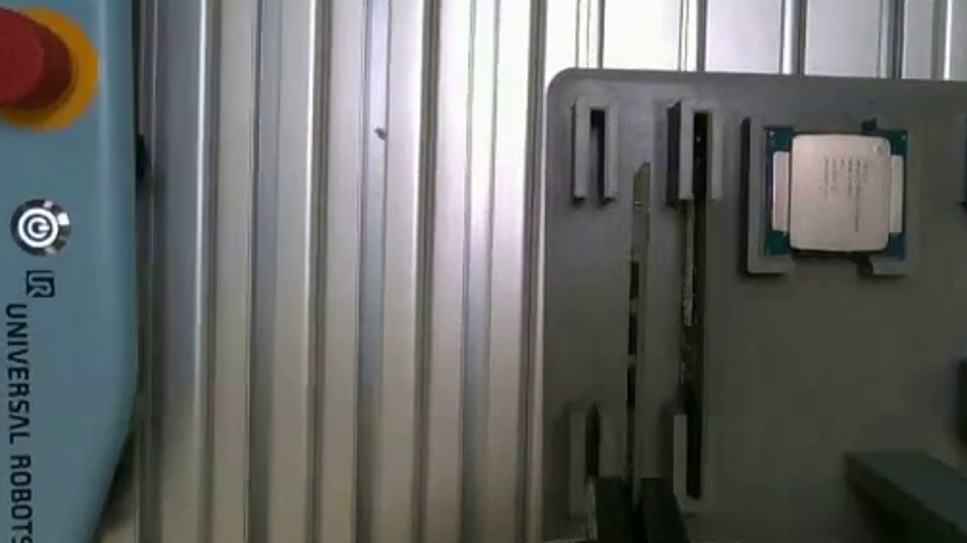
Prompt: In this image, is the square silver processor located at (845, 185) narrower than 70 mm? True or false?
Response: True

